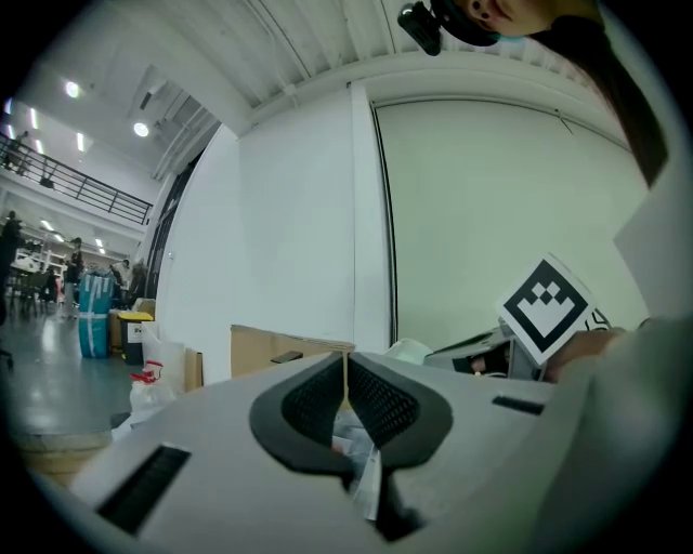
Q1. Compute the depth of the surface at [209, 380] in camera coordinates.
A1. 722mm

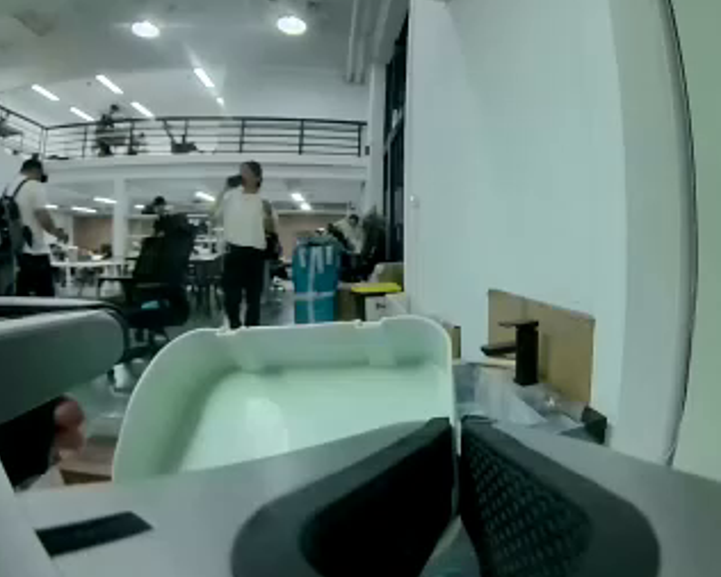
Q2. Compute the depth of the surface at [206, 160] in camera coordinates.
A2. 6859mm

